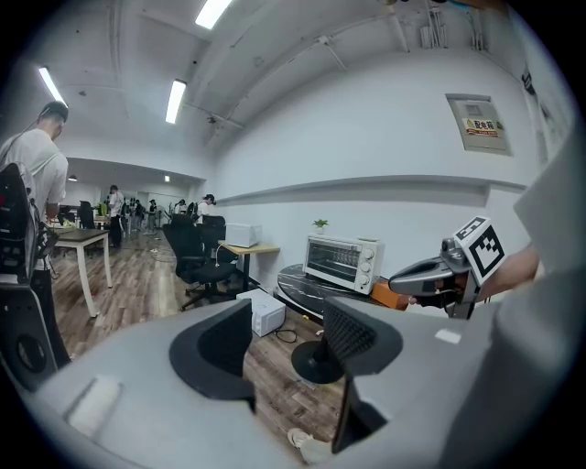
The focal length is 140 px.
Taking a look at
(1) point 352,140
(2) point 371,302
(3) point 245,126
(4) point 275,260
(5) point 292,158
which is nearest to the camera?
(2) point 371,302

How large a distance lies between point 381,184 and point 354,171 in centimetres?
26.7

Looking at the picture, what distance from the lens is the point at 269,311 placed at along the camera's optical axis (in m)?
1.12

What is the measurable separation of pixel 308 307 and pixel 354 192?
110.9 cm

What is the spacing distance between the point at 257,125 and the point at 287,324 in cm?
319.8

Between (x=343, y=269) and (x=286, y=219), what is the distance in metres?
1.19

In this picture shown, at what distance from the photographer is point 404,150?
0.78 meters

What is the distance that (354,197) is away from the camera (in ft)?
3.97

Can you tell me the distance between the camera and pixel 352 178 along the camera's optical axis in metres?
1.08

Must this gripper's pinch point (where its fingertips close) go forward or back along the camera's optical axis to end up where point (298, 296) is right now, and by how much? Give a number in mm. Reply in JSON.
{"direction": "forward", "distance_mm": 479}

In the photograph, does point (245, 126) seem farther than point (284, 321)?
Yes

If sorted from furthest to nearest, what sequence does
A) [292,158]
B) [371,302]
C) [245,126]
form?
[245,126] → [292,158] → [371,302]

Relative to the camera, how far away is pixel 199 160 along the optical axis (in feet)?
11.13

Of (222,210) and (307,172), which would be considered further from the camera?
(222,210)

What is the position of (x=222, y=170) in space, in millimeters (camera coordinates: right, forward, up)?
(-1692, 3140, 1550)

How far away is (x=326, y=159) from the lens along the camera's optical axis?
49.04 inches

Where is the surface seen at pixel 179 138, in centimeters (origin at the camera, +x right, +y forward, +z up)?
(-305.9, 280.3, 260.0)

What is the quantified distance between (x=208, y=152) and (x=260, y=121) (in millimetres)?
2384

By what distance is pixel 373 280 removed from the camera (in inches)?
23.70

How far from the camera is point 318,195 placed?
1.48m

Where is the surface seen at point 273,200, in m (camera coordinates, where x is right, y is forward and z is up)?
(-0.243, 1.975, 0.465)

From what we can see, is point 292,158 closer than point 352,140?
No

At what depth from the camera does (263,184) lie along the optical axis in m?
1.92

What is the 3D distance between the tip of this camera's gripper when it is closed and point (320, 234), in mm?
736

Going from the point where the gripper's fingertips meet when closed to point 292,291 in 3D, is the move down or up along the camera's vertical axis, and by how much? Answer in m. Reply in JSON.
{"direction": "down", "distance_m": 0.232}

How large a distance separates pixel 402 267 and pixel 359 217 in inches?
22.06

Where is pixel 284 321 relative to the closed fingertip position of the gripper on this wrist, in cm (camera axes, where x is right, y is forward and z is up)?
(-7.0, 124.0, -91.3)
